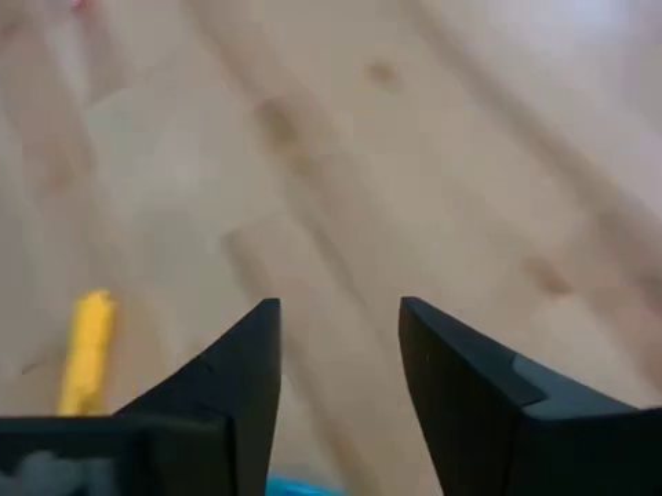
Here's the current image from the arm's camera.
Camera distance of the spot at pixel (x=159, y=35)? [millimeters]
288 millimeters
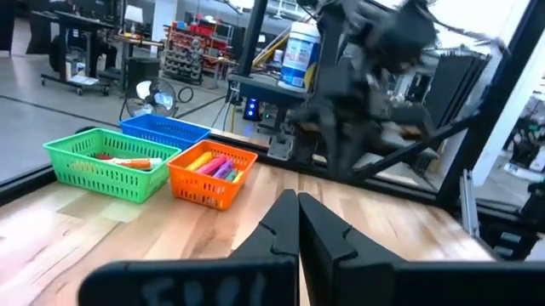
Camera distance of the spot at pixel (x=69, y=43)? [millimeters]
3365 millimeters
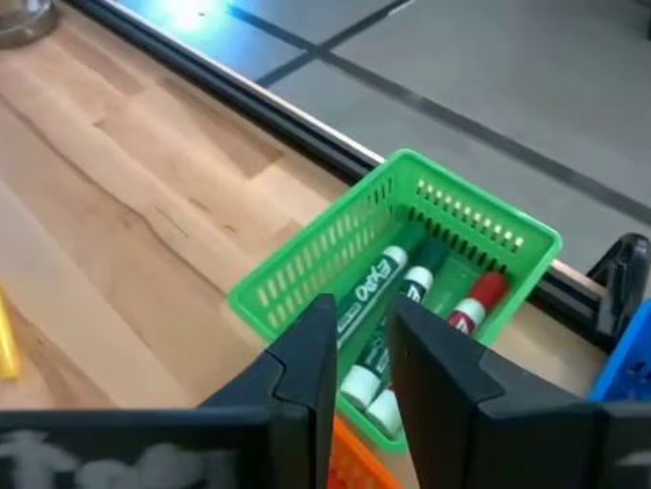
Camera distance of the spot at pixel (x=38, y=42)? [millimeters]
486 millimeters
